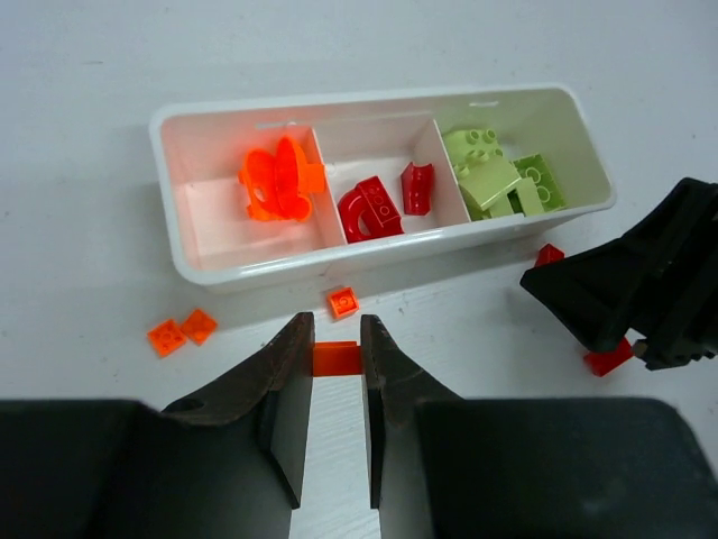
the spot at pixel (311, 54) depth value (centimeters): 33.2
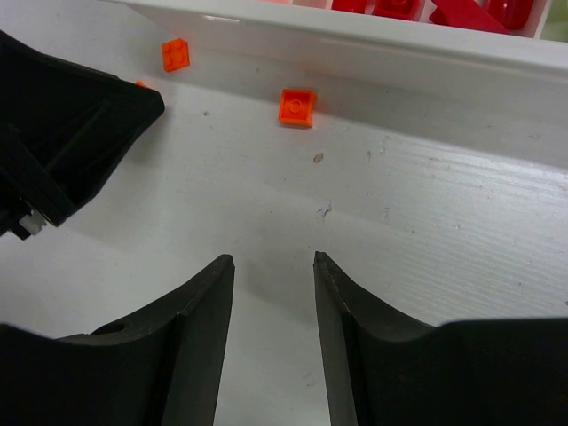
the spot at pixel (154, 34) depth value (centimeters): 20.6
